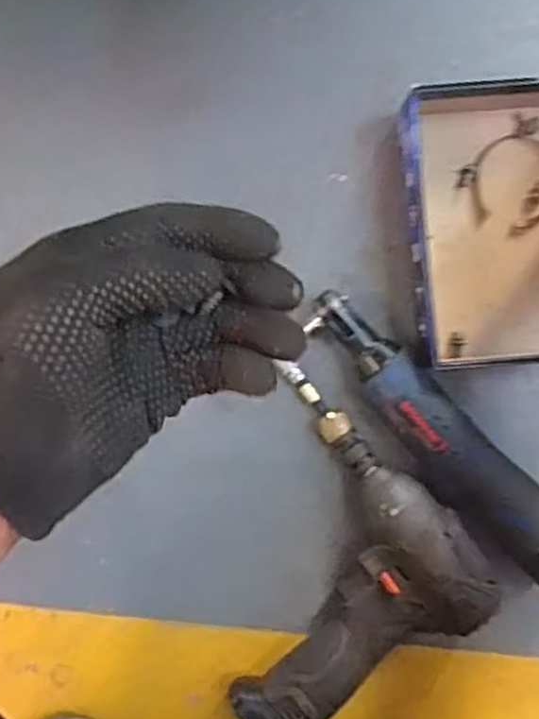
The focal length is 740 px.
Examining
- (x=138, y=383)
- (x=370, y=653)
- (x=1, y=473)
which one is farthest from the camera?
(x=370, y=653)

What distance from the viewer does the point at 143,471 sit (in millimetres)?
571

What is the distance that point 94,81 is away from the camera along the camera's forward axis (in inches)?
22.73

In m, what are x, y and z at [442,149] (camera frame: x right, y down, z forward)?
(0.135, -0.164, 0.558)

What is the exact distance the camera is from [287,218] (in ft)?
1.878

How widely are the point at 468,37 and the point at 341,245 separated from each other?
0.655 feet

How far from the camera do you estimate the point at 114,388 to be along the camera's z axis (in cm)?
27.8

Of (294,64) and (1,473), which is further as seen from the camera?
(294,64)

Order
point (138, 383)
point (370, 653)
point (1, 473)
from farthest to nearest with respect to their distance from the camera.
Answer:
1. point (370, 653)
2. point (138, 383)
3. point (1, 473)

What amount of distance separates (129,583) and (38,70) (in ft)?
1.316

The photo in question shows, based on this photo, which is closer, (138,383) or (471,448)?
(138,383)

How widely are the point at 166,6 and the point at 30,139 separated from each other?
0.490ft

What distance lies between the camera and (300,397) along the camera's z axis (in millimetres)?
561

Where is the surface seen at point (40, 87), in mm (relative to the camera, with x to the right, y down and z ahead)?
(-178, -213, 575)

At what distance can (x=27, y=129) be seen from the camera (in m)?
0.576

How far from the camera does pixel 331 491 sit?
56.8 cm

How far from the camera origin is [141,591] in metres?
0.579

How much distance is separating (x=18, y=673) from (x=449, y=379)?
0.387 meters

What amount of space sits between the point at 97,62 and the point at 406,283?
29.9cm

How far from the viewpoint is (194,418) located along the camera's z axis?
0.567 meters

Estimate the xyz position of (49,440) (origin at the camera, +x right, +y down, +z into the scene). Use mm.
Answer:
(-73, 27, 254)

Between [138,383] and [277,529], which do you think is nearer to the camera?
[138,383]

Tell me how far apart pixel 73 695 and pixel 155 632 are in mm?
74
